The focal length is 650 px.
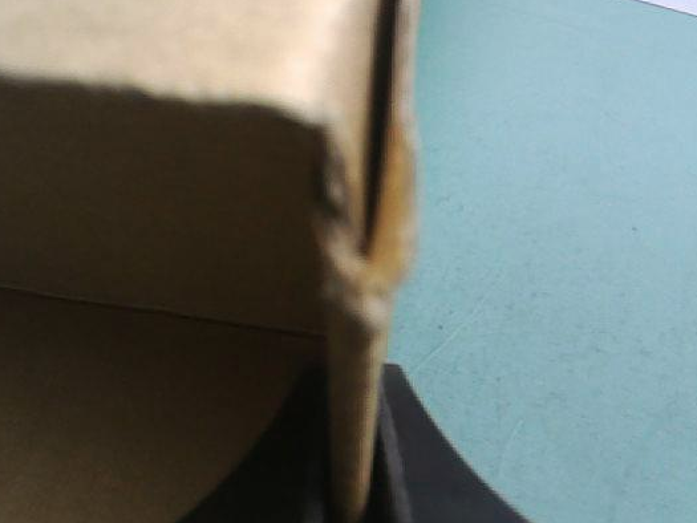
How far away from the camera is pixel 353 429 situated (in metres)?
0.095

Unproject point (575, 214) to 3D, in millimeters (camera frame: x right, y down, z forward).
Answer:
(113, -24, 329)

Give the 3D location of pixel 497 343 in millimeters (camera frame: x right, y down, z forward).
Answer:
(63, 35, 281)

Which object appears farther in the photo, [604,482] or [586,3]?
[586,3]

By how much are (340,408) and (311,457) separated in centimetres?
1.0

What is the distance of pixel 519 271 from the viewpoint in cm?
30.5

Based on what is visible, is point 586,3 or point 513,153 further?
point 586,3

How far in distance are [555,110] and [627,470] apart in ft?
0.672

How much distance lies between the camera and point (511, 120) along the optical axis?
0.366 meters

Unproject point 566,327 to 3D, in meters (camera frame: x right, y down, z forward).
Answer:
(0.095, 0.029, 0.289)

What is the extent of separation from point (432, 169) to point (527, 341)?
10.4 centimetres

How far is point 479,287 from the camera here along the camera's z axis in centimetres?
29.7

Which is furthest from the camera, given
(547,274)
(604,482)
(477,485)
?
(547,274)

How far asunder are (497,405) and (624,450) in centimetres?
5.0

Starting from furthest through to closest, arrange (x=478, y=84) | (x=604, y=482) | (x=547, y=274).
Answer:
1. (x=478, y=84)
2. (x=547, y=274)
3. (x=604, y=482)

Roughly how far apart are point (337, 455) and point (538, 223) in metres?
0.253

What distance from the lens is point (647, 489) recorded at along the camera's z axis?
0.251 m

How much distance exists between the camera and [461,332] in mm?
282

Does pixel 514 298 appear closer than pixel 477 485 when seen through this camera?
No

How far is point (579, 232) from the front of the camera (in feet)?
1.057

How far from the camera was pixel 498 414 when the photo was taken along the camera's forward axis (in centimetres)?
26.2

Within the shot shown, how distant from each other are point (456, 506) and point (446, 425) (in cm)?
18.6

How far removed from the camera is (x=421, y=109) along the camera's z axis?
36.4 centimetres
